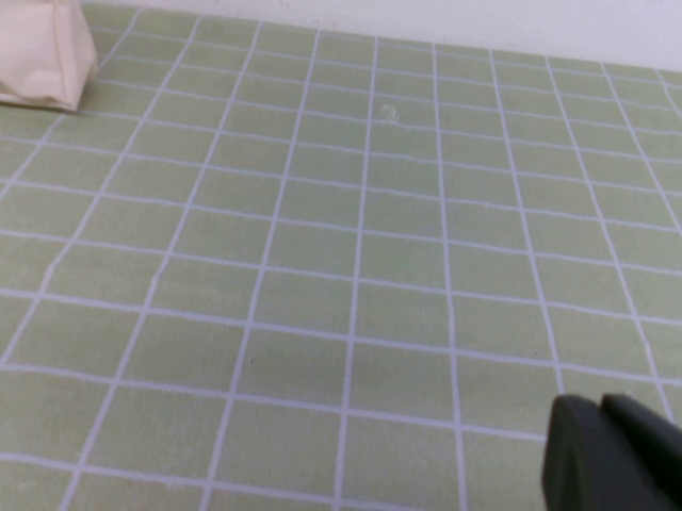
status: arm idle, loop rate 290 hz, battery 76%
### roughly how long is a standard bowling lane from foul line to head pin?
about 18 metres (60 feet)

### Which is nearer in depth, point (564, 230) or point (348, 325)?
Point (348, 325)

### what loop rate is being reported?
290 hz

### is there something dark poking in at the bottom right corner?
yes, there is

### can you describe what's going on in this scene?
the view looks down over a dull green surface covered in a grid of pale lilac lines, mostly empty. a pale pinkish-cream object sits partly in view at the top left, and a dark gripper part shows at the bottom right. there's a small pale mark on the surface toward the top, and a whitish strip runs along the far edge.

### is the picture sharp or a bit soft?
a bit soft

